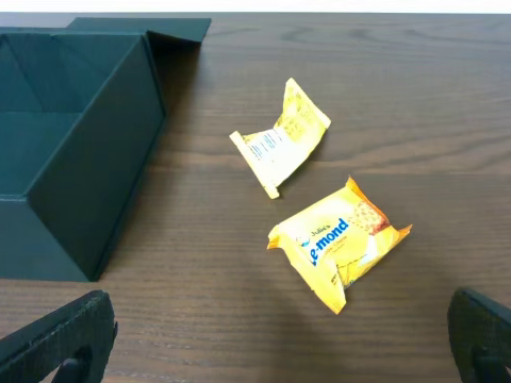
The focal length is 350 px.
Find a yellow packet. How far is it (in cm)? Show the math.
Location: (339, 235)
Edges: (301, 276), (368, 200)
Apparent size = √((368 - 301)² + (276 - 200)²) = 101 px
True size ≈ 6.5 cm
Depth = focal length × true size / apparent size = 350 × 6.5 / 101 = 22.5 cm
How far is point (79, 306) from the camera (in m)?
0.084
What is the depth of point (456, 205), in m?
0.255
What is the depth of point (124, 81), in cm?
24.7
